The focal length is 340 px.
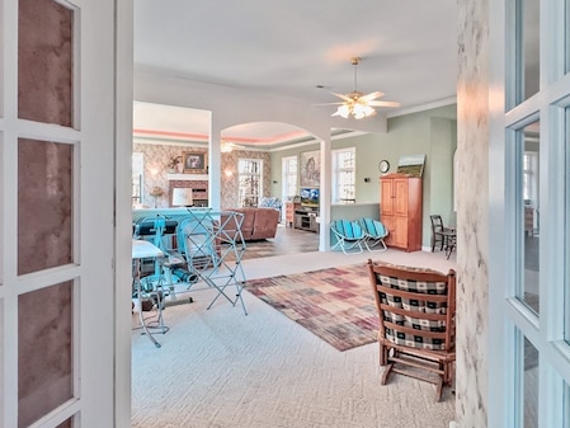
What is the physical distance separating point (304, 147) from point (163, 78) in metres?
6.39

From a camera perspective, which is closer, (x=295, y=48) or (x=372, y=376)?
(x=372, y=376)

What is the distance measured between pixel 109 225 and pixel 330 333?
2.56m

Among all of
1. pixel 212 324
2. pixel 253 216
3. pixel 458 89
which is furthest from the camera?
pixel 253 216

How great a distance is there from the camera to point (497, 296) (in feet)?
3.01

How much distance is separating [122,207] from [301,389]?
1.81 m

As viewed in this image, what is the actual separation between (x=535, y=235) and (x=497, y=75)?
444 millimetres

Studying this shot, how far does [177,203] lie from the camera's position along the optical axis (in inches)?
404

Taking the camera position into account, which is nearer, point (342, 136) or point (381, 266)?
point (381, 266)

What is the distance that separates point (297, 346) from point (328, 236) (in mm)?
3998

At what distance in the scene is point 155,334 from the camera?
312 cm

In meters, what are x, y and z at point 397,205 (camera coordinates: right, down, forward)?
(2.34, -0.21, 7.06)

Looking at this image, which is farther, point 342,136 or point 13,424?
point 342,136

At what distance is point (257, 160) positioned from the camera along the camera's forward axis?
476 inches

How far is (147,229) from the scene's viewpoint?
4536mm

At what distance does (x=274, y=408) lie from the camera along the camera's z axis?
2099 mm

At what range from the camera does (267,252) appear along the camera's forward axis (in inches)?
273

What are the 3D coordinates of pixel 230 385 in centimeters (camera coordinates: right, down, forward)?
(-36, 113, 234)

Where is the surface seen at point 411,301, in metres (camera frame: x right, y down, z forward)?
(0.78, 0.53, 2.14)

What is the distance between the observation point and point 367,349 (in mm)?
2840

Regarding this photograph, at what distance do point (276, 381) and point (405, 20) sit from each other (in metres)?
3.41

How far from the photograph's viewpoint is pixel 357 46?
12.8ft

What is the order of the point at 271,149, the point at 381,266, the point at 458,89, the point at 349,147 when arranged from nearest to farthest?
the point at 458,89 → the point at 381,266 → the point at 349,147 → the point at 271,149
